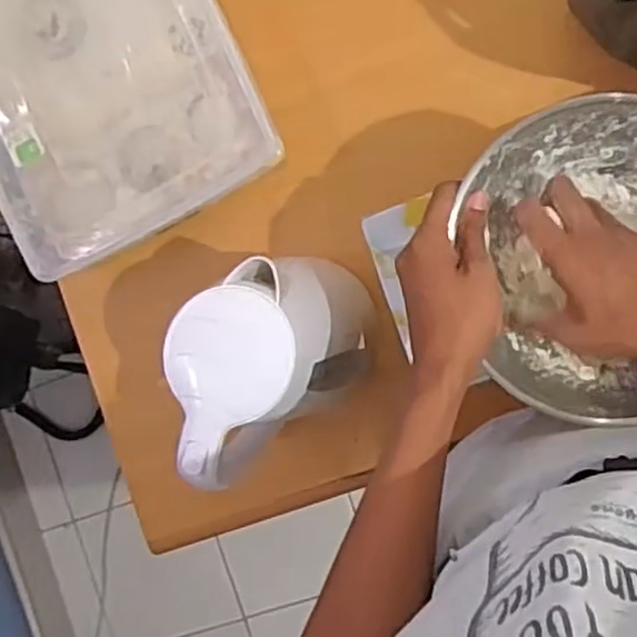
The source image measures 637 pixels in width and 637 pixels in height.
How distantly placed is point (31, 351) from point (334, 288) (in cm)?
89.5

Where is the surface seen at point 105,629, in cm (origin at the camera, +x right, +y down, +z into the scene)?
(-44.4, 65.5, 172.3)

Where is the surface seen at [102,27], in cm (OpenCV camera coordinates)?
(-21.0, -28.7, 76.4)

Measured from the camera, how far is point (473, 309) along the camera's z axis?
49.1cm

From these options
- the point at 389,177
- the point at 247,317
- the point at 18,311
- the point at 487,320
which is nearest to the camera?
the point at 487,320

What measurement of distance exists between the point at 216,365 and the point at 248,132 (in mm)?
253

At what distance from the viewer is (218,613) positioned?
1.791 m

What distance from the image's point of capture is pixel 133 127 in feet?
2.508

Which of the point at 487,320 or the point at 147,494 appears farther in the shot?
the point at 147,494

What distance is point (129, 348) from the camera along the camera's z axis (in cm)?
82.3

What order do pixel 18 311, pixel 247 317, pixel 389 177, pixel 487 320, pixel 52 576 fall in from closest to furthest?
1. pixel 487 320
2. pixel 247 317
3. pixel 389 177
4. pixel 18 311
5. pixel 52 576

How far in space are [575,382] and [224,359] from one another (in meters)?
0.261

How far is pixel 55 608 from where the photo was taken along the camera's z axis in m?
1.669

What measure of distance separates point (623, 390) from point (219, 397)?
297 millimetres

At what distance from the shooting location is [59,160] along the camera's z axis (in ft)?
2.510

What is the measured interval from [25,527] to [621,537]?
152.3 cm

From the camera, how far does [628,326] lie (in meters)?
0.467

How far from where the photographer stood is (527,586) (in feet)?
1.106

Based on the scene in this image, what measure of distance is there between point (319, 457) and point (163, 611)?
105.8 cm

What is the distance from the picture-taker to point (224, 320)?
0.583m

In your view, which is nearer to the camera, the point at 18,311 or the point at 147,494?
the point at 147,494

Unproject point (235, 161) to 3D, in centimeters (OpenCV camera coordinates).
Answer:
(-7.8, -15.1, 73.8)

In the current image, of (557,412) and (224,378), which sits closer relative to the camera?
(557,412)
